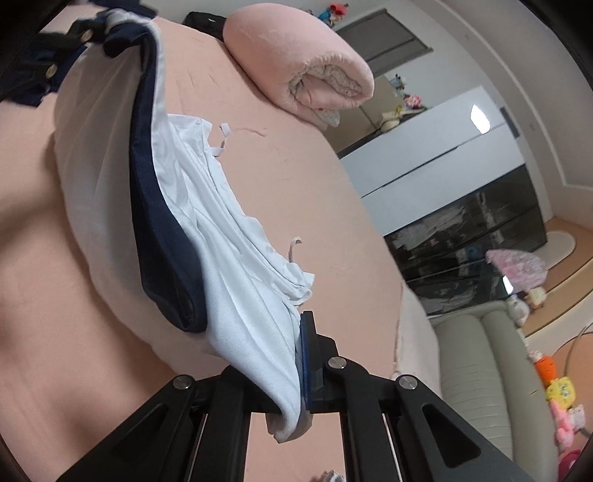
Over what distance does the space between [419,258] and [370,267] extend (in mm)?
1298

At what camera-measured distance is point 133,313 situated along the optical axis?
0.486 feet

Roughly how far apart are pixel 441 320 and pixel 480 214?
1023 mm

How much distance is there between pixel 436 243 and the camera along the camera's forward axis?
1.686m

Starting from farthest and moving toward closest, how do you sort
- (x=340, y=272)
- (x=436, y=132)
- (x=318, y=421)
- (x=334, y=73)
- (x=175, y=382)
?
(x=436, y=132) → (x=334, y=73) → (x=340, y=272) → (x=318, y=421) → (x=175, y=382)

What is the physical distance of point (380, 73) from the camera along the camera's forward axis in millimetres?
1480

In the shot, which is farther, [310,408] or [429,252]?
[429,252]

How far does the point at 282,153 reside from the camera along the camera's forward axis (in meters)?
0.567

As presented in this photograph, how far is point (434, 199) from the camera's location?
1.538 metres

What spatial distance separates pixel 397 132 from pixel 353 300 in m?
1.563

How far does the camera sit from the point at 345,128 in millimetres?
1642

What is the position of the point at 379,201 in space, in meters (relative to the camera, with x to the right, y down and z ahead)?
(0.656, -0.449, 1.731)

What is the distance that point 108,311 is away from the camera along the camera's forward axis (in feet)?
0.455

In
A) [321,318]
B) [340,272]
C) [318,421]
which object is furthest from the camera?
[340,272]

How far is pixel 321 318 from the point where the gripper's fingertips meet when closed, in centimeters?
27.2

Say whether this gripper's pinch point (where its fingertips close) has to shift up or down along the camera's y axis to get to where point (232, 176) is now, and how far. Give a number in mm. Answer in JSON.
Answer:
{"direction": "up", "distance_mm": 170}

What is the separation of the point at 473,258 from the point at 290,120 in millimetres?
1822

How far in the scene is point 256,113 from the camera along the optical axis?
556mm

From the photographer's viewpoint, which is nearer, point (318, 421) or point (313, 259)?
point (318, 421)

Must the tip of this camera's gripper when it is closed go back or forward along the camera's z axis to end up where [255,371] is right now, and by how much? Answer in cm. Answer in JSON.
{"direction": "back", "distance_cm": 6.3}

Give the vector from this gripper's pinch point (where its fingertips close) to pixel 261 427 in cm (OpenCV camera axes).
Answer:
(-4.2, 15.4, 7.3)

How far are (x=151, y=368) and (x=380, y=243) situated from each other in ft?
3.503

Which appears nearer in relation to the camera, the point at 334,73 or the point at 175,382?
the point at 175,382

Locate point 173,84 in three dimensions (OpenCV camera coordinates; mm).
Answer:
(-247, -341, 306)

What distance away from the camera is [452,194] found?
1459 mm

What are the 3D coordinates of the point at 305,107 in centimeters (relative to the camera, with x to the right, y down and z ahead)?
(3.1, -64.3, 83.7)

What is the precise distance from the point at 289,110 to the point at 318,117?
0.793ft
